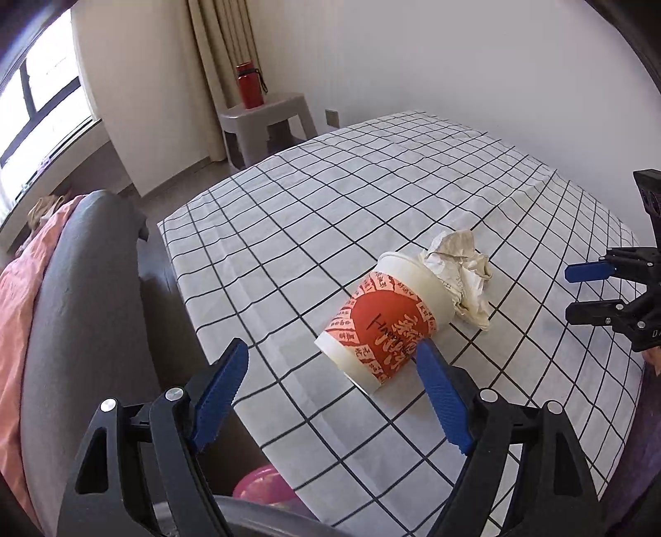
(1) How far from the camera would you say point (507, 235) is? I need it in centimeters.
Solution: roughly 25.2 centimeters
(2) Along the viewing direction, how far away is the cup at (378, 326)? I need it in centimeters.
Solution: roughly 14.4 centimeters
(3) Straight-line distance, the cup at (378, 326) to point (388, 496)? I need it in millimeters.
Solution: roughly 121 millimeters
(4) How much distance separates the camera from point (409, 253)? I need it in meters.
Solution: roughly 0.251 meters
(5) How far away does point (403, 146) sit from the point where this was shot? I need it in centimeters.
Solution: roughly 40.5 centimeters
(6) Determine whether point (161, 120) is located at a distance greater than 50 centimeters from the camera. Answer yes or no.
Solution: yes
